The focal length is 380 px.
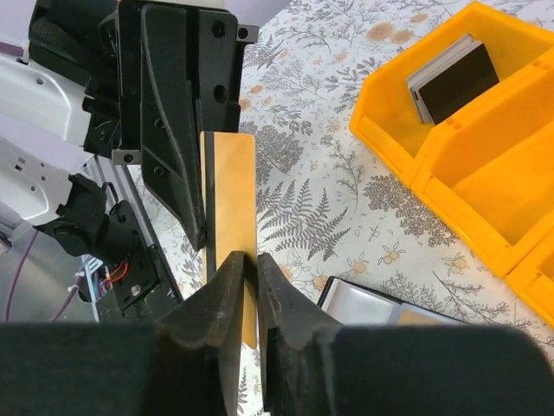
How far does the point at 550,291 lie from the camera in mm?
288

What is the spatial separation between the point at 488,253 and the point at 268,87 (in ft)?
1.427

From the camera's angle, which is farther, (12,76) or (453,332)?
(12,76)

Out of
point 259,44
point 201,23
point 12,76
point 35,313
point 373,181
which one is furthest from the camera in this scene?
point 259,44

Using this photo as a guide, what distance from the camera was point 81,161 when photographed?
30.14 inches

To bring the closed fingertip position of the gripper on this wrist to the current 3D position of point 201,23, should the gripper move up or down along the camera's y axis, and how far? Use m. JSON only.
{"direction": "up", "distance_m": 0.116}

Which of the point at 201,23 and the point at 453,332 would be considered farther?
the point at 201,23

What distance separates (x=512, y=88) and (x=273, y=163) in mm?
291

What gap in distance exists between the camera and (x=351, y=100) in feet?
1.758

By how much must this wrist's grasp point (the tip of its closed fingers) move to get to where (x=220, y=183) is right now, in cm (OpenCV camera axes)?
(-1.3, -3.0, 0.4)

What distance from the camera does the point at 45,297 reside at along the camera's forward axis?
1.983 ft

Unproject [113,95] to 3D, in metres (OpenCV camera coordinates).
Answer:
(-0.130, -0.089, 0.290)

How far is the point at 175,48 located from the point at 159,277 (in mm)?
385

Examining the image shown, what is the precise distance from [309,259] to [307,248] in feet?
0.051

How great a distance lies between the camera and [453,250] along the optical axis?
14.80 inches

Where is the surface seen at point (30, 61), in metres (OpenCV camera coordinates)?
(-0.192, -0.114, 0.278)

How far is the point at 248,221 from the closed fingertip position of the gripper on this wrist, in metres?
0.015

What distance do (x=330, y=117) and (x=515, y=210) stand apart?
26.2 cm

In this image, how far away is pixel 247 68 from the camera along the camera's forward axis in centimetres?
69.1

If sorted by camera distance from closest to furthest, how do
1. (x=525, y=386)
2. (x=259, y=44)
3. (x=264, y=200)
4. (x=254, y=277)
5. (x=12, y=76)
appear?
(x=525, y=386), (x=254, y=277), (x=12, y=76), (x=264, y=200), (x=259, y=44)

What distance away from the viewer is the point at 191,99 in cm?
19.8

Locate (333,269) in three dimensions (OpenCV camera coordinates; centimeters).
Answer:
(6.1, 6.8, 41.7)

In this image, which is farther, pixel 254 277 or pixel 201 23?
pixel 201 23

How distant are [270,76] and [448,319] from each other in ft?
1.560

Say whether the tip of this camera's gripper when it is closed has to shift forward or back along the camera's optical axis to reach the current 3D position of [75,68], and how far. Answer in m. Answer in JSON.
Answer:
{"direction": "forward", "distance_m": 0.116}

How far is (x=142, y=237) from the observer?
56.6 cm

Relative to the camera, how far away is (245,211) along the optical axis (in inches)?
5.93
